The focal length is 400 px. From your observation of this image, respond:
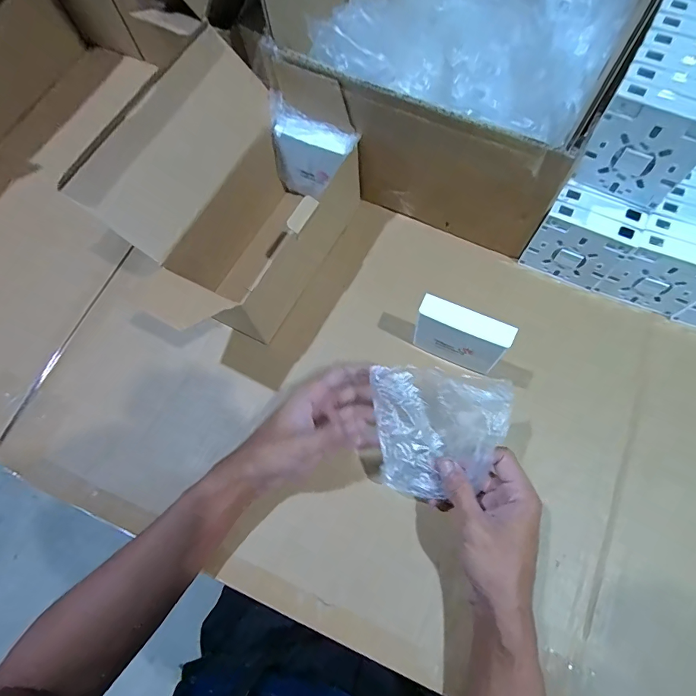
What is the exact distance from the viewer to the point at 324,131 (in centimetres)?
42.2

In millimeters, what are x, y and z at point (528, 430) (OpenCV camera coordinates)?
(186, 86, 403)

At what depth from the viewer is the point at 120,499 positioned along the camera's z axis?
41.1 cm

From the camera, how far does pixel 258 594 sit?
37.2 cm

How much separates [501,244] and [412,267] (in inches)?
4.10

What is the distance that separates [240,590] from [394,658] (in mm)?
154

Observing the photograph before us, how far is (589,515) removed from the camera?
372mm

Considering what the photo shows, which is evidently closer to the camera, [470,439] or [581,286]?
[470,439]

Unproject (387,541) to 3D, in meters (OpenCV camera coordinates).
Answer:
(0.038, 0.188, 0.378)

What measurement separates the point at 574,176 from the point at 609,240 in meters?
0.072

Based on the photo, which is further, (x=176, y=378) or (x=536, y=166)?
(x=176, y=378)

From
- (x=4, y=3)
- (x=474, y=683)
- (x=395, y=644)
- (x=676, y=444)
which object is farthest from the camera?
(x=4, y=3)

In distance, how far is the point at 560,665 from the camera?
32.9 centimetres

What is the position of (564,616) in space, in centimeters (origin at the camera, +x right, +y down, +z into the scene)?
(19.7, 24.5, 34.5)

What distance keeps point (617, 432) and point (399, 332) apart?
0.796 ft

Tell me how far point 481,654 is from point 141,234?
0.443 metres

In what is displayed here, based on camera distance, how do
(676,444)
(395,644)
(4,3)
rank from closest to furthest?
(395,644) → (676,444) → (4,3)

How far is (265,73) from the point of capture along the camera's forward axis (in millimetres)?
413

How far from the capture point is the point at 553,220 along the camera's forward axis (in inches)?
15.59

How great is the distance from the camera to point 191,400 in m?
0.435

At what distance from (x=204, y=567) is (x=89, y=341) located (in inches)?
10.93

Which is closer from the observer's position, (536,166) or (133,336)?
(536,166)

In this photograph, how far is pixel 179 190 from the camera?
0.386 meters
